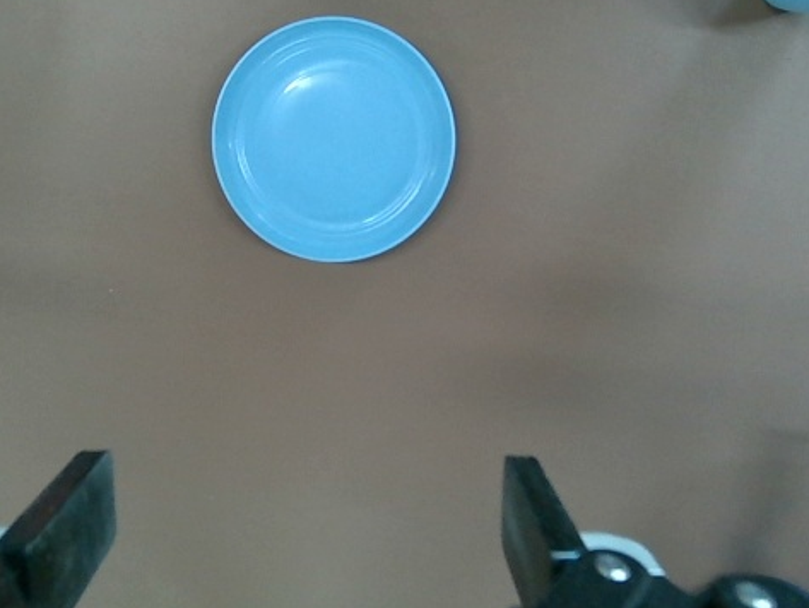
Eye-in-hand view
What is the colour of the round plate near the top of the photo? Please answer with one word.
Blue
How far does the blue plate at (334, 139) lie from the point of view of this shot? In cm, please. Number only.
55.8
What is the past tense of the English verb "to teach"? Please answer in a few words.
It is "taught".
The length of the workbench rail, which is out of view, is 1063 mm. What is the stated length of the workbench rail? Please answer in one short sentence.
The workbench rail is 1063 mm long.
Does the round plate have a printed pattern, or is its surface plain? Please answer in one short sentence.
The surface of the plate is plain, with no printed pattern.
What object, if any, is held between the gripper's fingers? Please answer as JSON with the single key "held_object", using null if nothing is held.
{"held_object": null}
